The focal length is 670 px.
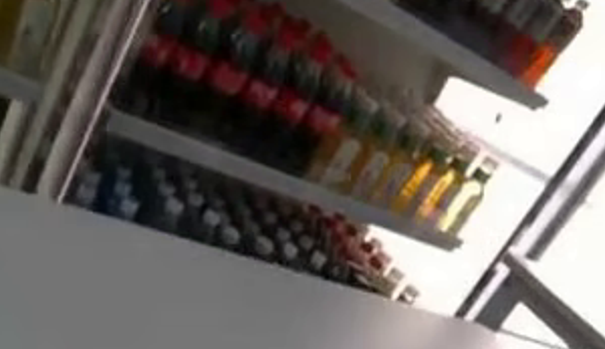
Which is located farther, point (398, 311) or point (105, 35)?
point (105, 35)

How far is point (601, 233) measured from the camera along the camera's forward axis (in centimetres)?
276.2

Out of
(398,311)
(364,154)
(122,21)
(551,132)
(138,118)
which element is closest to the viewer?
(398,311)

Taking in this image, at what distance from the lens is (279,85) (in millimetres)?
1193

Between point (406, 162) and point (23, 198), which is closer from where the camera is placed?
point (23, 198)

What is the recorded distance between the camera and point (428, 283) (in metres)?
1.690

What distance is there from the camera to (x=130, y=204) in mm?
1158

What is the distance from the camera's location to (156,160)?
133.7 cm

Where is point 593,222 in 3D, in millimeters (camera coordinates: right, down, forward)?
(1124, 194, 2732)

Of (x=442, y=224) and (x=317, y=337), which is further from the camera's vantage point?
(x=442, y=224)

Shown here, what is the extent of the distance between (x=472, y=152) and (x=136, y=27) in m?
0.826

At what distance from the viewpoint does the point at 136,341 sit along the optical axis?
0.439 meters

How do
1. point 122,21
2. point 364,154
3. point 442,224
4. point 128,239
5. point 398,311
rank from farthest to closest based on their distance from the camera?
point 442,224 > point 364,154 > point 122,21 > point 398,311 > point 128,239

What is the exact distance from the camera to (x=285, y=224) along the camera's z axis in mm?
1495

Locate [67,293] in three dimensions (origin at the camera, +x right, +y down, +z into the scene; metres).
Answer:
(-0.164, 0.082, 0.443)

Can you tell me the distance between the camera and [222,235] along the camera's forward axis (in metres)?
1.267

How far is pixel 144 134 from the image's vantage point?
1095 mm

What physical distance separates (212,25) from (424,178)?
1.872ft

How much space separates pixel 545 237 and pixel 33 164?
7.157 feet

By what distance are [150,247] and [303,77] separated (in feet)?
2.272

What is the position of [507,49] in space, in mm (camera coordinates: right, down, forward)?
(411, -251, 1434)

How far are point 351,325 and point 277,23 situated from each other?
0.797m

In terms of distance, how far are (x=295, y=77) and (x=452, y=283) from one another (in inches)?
30.55
